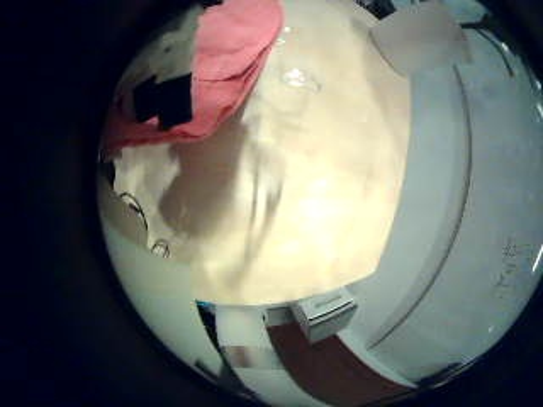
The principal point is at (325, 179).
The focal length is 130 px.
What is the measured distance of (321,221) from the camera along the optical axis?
0.181 meters

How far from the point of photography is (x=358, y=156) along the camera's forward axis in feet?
0.657

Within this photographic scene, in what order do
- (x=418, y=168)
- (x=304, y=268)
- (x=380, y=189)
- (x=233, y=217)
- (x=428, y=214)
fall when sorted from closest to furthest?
1. (x=233, y=217)
2. (x=304, y=268)
3. (x=380, y=189)
4. (x=428, y=214)
5. (x=418, y=168)

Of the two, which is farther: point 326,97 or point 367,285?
point 367,285

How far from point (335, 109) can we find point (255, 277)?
267mm

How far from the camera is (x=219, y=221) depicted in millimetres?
112

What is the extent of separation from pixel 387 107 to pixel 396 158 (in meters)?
0.111

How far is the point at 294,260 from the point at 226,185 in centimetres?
13.8

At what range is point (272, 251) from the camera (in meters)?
0.148

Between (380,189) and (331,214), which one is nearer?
(331,214)

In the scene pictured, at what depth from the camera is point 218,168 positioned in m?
0.108

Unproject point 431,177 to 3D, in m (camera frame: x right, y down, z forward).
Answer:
(0.560, -0.010, 0.548)

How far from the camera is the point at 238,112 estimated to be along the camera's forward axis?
0.357 feet

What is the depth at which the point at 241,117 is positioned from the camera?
0.112 m

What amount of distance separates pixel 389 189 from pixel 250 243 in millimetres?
269

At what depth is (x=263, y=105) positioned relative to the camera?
12.1cm

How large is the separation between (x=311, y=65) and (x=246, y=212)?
0.209 metres

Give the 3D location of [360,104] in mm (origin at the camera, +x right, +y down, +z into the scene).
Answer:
(58, -124, 189)

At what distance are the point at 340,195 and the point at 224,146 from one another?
163 mm

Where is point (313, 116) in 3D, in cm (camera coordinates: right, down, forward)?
(-1.6, -8.1, 15.2)

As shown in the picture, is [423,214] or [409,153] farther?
[409,153]

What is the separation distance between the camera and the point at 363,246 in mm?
245

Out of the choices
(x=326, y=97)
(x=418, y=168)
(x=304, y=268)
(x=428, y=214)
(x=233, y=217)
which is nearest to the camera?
(x=233, y=217)
